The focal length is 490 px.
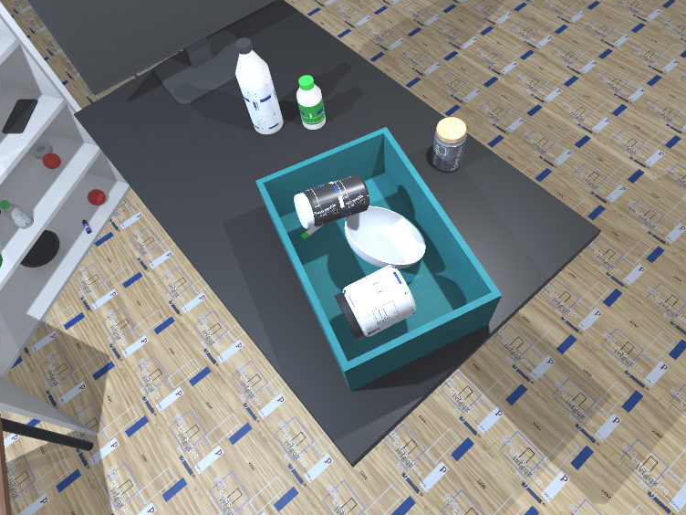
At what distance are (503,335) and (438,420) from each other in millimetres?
363

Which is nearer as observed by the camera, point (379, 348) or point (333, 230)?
point (379, 348)

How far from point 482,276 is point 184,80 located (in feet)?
2.819

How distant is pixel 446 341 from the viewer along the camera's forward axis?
80.6cm

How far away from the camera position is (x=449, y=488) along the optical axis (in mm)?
1458

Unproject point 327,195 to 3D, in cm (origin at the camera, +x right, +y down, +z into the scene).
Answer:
(-2.5, -10.2, 81.6)

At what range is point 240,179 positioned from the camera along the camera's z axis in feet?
3.391

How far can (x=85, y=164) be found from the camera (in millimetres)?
1858

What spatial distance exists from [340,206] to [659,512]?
1.322 meters

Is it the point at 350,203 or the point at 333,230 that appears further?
the point at 333,230

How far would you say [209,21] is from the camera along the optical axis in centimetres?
112.3

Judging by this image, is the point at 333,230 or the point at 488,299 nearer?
the point at 488,299

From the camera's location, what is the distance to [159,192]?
1.038 meters

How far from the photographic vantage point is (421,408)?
1.572 metres

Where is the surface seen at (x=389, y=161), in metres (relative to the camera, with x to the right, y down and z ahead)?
(0.090, -0.184, 0.937)

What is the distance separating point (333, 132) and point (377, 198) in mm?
203

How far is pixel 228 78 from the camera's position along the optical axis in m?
1.168

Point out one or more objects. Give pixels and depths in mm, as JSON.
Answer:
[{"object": "jar", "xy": [332, 201], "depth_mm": 816}, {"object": "bottle", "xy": [310, 103], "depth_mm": 1014}, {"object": "monitor", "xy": [150, 26], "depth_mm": 1051}]
